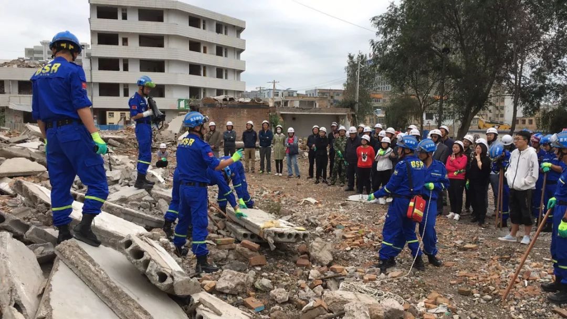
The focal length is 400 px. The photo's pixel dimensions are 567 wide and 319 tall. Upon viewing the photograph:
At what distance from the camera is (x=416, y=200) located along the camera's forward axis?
5.48 meters

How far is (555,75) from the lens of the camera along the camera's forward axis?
21062mm

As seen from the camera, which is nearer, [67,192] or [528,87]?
[67,192]

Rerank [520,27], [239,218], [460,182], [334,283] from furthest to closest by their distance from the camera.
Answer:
[520,27], [460,182], [239,218], [334,283]

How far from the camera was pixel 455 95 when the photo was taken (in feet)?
74.2

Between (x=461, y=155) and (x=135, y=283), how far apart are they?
713cm

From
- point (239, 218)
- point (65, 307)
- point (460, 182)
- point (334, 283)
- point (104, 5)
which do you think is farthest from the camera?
point (104, 5)

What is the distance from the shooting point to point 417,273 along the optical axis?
18.5 ft

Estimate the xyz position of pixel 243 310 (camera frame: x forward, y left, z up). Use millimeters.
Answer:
(4242, 422, -1592)

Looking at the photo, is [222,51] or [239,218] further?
[222,51]

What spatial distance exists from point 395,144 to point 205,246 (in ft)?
22.2

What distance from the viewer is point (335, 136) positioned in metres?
12.1

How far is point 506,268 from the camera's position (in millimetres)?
5766

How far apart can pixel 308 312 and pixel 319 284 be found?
939 millimetres

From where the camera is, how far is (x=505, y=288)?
511cm

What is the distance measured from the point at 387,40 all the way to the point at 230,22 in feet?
87.1

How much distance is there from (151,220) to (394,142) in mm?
6558

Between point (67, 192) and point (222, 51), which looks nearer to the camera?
point (67, 192)

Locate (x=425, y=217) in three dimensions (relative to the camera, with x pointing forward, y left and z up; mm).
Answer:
(5949, -2093, -855)

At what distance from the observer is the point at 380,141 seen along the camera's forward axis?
10.7m

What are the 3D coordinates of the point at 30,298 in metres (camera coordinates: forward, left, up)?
(3.00, 1.88, -1.04)

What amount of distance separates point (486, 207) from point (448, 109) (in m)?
19.4

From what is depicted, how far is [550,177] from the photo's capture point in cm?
732
